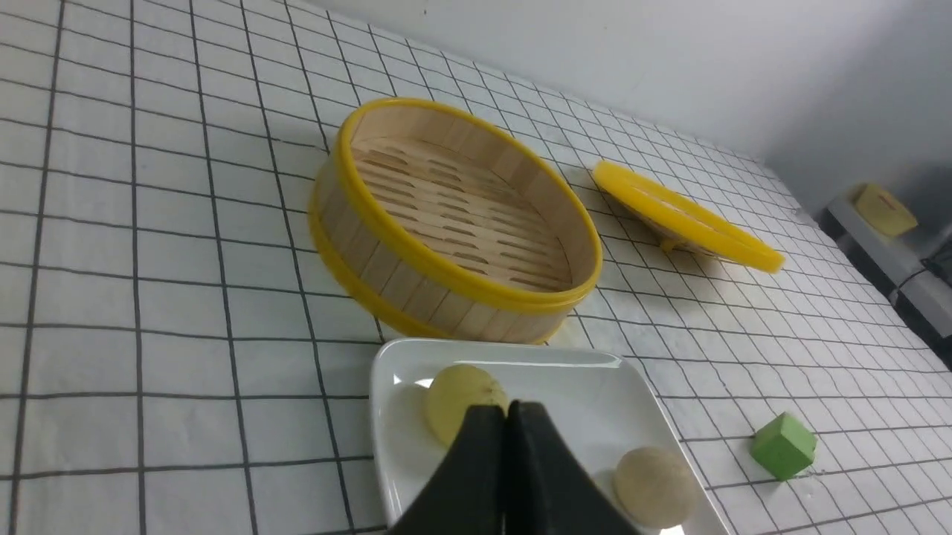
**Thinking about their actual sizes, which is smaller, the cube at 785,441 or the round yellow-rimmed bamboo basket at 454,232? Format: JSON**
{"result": "cube"}

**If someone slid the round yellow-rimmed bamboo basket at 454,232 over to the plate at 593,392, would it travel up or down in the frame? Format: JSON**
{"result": "down"}

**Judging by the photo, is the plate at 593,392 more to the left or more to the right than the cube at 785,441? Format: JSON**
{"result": "left"}

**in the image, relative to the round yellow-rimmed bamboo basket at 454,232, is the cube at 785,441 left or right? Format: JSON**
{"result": "right"}

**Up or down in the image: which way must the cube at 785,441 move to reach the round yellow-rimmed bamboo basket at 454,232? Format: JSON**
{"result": "up"}

